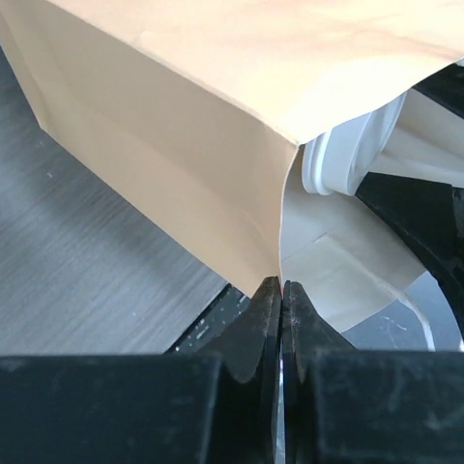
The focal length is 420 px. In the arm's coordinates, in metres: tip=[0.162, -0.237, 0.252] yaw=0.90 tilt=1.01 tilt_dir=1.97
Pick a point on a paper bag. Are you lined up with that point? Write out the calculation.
Paper bag: pixel (183, 91)
Where the gripper would land, going straight down: (232, 274)
Offset right in the picture ≈ -0.031 m
Offset up in the picture ≈ 0.065 m
Picture right, in the arm's axes = (cos(yaw), sin(yaw)) = (cos(0.90), sin(0.90)) = (0.622, 0.783)
Picture up, in the arm's axes = (-sin(yaw), cos(yaw)) = (-0.783, 0.622)
Move = offset right * picture right + offset up * picture up = -0.031 * (0.622, 0.783) + 0.065 * (-0.783, 0.622) = (-0.070, 0.016) m
Goal = tip + move = (0.162, -0.237) + (-0.070, 0.016) = (0.092, -0.221) m
Length of the move = sqrt((-0.070)^2 + 0.016^2) = 0.072 m
Lined up (within 0.02 m)? 0.072 >= 0.02, so no
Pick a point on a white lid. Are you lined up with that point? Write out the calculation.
White lid: pixel (342, 152)
Where the gripper would land, going straight down: (232, 274)
Offset right in the picture ≈ 0.059 m
Offset up in the picture ≈ 0.056 m
Picture right, in the arm's axes = (cos(yaw), sin(yaw)) = (cos(0.90), sin(0.90)) = (0.622, 0.783)
Picture up, in the arm's axes = (-sin(yaw), cos(yaw)) = (-0.783, 0.622)
Move = offset right * picture right + offset up * picture up = 0.059 * (0.622, 0.783) + 0.056 * (-0.783, 0.622) = (-0.007, 0.081) m
Goal = tip + move = (0.162, -0.237) + (-0.007, 0.081) = (0.155, -0.156) m
Length of the move = sqrt((-0.007)^2 + 0.081^2) = 0.081 m
Lined up (within 0.02 m)? 0.081 >= 0.02, so no
